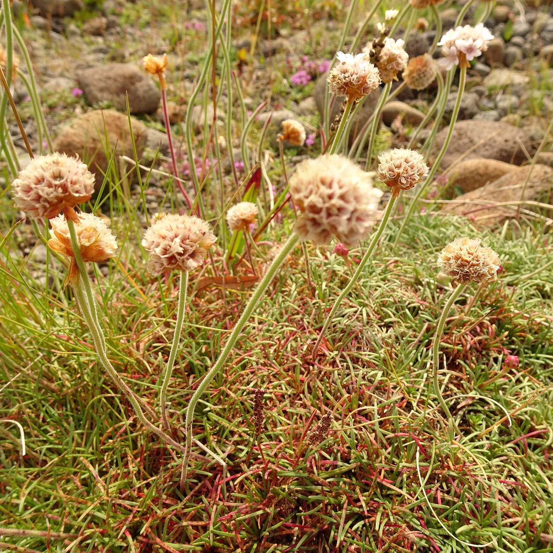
Please tell me how long the gray rock at column 484, row 143 is. No need to be exact. Reply in plain English.
8 cm, roughly.
The gray rock at column 484, row 143 from the slender curved stalk at column 231, row 345, distance? No need to be exact. Reply in plain English.
About 38 cm.
The white flower cluster at column 464, row 44 — depth? No need to be exact. Reply in plain English.
Roughly 21 cm.
Give me a length estimate for the white flower cluster at column 464, row 44. No need to be exact. Reply in plain English.
2 cm or so.
